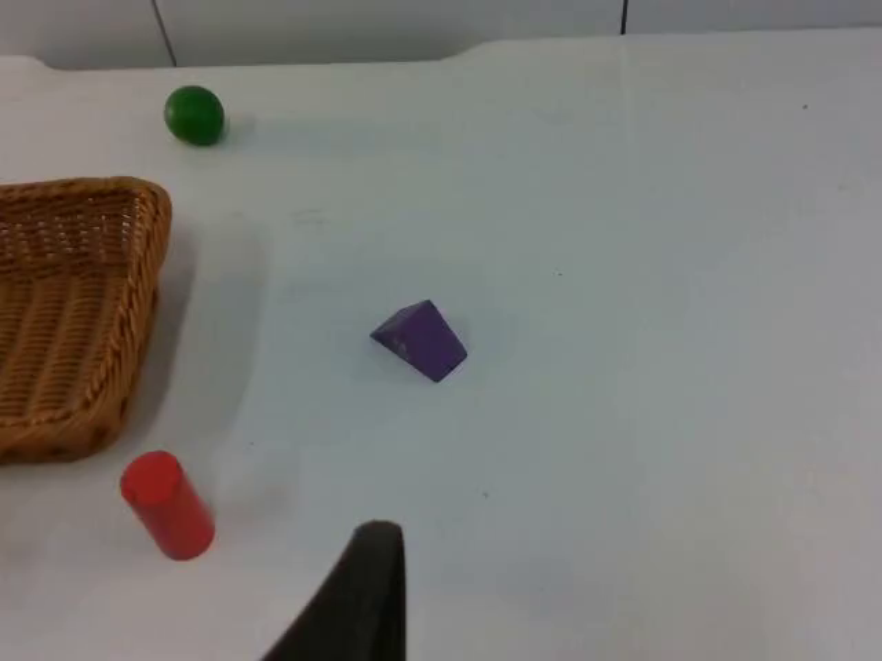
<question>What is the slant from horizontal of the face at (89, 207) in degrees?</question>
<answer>71 deg</answer>
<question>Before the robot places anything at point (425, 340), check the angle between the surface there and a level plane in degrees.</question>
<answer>58 deg</answer>
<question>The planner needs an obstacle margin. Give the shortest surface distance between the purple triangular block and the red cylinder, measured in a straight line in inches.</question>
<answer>5.5in</answer>
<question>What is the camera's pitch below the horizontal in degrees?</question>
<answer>48 deg</answer>
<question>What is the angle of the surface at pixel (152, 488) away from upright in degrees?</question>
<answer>88 deg</answer>
